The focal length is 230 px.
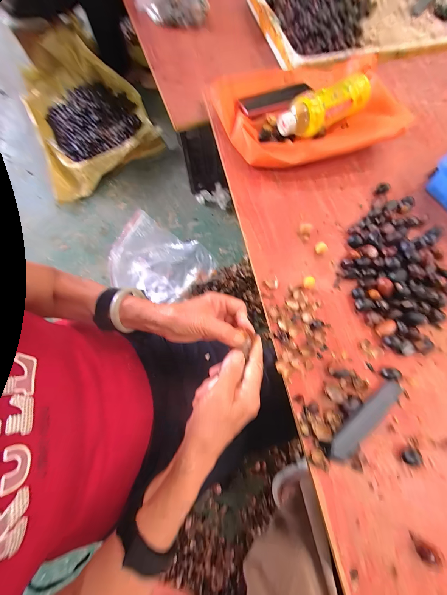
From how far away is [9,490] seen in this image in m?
0.178

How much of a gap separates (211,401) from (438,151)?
2.111 ft

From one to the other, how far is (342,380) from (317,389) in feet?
0.127

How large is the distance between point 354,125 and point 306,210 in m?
0.222

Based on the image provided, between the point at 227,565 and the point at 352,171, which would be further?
the point at 227,565

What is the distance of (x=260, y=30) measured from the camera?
0.633 m

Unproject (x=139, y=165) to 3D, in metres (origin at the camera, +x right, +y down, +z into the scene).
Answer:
(-0.340, -0.538, 0.936)

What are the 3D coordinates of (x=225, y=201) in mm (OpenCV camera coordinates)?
(6, -367, 875)

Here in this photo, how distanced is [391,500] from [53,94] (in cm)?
167.4

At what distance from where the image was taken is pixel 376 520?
0.296 m

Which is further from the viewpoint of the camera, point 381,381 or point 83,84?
point 83,84

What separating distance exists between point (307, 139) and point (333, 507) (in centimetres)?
59.0

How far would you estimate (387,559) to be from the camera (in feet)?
0.931

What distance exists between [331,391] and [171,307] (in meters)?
0.260

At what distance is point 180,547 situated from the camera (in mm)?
583

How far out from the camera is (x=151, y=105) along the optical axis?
1.056 metres

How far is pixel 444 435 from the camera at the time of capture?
322 millimetres

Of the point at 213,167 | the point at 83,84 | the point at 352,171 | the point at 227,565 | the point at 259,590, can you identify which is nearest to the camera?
the point at 259,590

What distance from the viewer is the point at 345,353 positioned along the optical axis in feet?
1.182

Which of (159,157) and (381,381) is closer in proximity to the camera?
(381,381)

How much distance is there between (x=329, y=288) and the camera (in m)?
0.391

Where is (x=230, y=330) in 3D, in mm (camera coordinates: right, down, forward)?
(9, 40, 285)

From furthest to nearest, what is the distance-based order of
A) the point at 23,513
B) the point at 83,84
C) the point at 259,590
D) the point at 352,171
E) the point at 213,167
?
the point at 83,84 → the point at 213,167 → the point at 352,171 → the point at 259,590 → the point at 23,513
